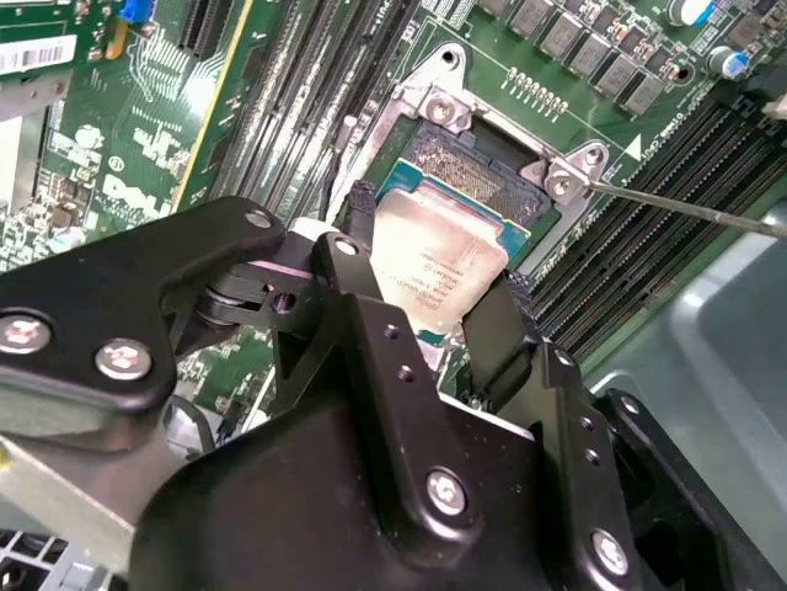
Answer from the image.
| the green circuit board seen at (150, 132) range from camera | 16.4cm |
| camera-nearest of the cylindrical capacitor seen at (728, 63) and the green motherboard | the cylindrical capacitor |
